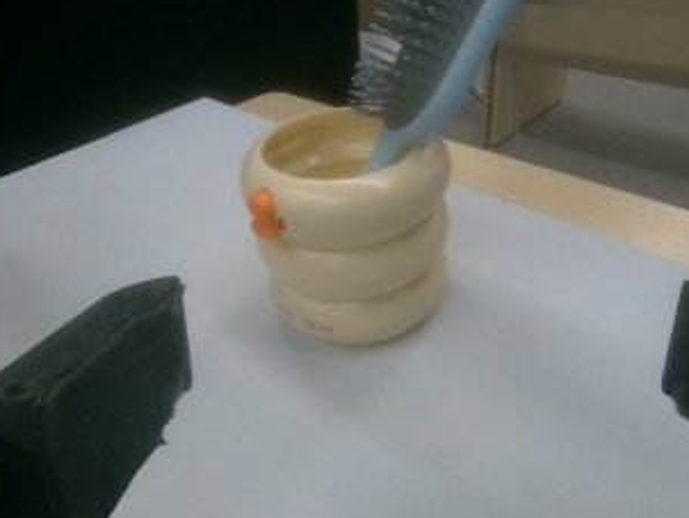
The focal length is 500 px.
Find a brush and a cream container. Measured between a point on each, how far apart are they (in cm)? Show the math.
Brush: at (430, 42), depth: about 20.2 cm
Cream container: at (350, 229), depth: about 21.7 cm
Offset in the image plane: about 8.3 cm
Depth offset = 21.7 - 20.2 = 1.5 cm
Straight-line distance = sqrt(offset in the image plane^2 + depth offset^2) = sqrt(8.3^2 + 1.5^2) = 8.4 cm
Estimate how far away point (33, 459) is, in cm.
5.6
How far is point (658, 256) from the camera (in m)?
0.314
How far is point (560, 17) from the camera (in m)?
1.468
